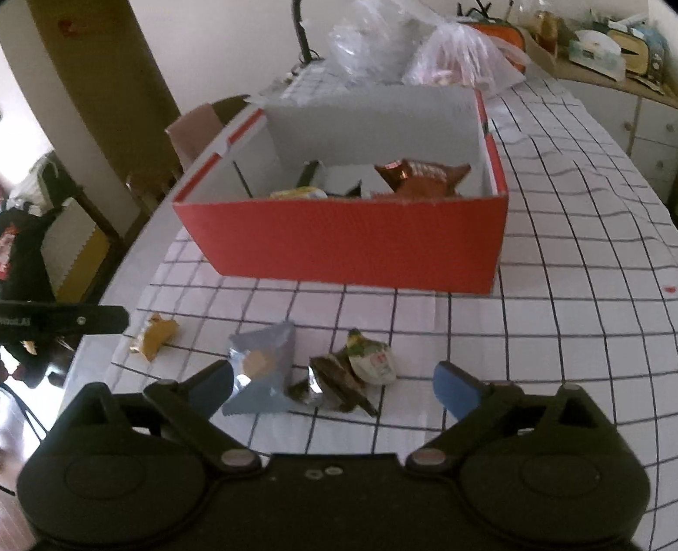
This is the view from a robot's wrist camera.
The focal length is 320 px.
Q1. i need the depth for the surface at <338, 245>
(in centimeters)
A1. approx. 24.8 cm

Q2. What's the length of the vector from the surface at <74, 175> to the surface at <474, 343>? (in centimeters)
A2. approx. 220.5 cm

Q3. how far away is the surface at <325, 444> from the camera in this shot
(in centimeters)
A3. approx. 20.9 cm

